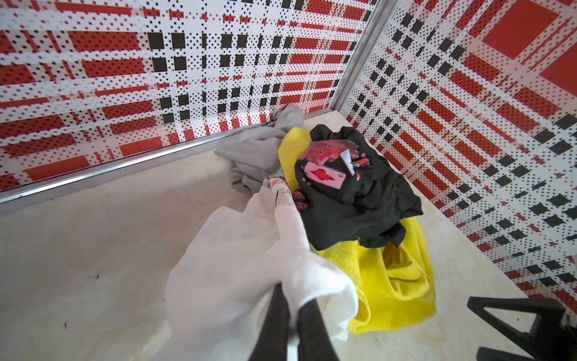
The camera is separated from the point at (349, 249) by 280 millimeters.
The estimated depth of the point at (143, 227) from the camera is 302 millimeters.
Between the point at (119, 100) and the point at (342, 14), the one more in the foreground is the point at (119, 100).
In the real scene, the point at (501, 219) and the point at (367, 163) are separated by 455 millimeters, point to point.
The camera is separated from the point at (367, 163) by 305 millimeters.
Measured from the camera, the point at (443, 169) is 545 millimeters away.
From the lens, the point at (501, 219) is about 494 millimeters away.
